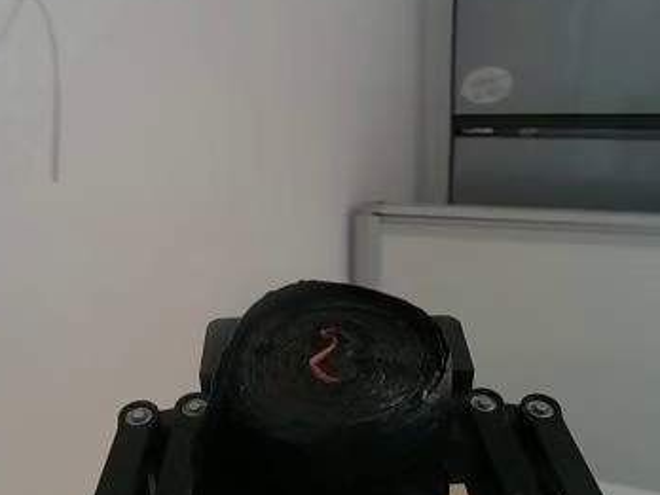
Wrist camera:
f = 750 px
**Question:** What distance separates pixel x=393, y=408 from the camera?
**Answer:** about 148 millimetres

**Question:** How far away from the viewer does pixel x=454, y=177 sit?
**Answer:** about 1059 millimetres

**Question:** Can you tell how far pixel x=220, y=190 is from the camera?
**Answer:** about 575 millimetres

**Question:** From this vantage point, how far off is pixel x=190, y=435?
**Answer:** about 158 millimetres

**Question:** distance pixel x=454, y=177 and pixel x=190, y=435
**Answer:** about 934 millimetres

**Question:** Is the gap between the camera and pixel x=234, y=67 smaller than 400 millimetres? Yes or no?
**Answer:** no

